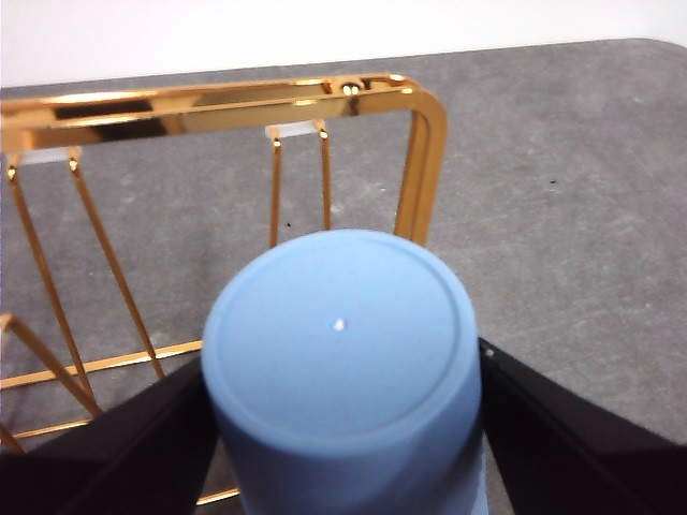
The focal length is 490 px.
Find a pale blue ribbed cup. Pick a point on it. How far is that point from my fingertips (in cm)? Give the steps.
Where the fingertips would meet: pixel (351, 356), depth ≈ 13.3 cm
Pale blue ribbed cup: pixel (339, 353), depth ≈ 9.2 cm
Ahead = object depth - fingertip depth = 9.2 - 13.3 = -4.1 cm
Right of the fingertips ≈ -0.2 cm
Down from the fingertips ≈ -0.9 cm
Distance = √(ahead² + right² + down²) = √((-4.1)² + (-0.2)² + (-0.9)²) = 4.2 cm
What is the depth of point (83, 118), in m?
0.10
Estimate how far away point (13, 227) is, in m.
0.38
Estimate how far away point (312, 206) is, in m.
0.38
